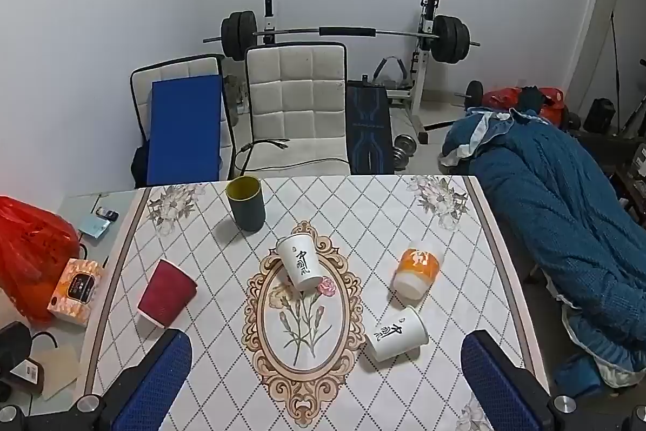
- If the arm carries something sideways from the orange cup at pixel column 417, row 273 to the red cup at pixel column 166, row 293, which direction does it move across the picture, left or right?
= left
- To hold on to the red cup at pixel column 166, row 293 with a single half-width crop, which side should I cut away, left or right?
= right
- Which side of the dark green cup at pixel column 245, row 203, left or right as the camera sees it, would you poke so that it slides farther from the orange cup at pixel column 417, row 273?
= right
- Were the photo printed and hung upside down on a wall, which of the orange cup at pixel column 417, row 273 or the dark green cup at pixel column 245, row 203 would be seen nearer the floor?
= the dark green cup
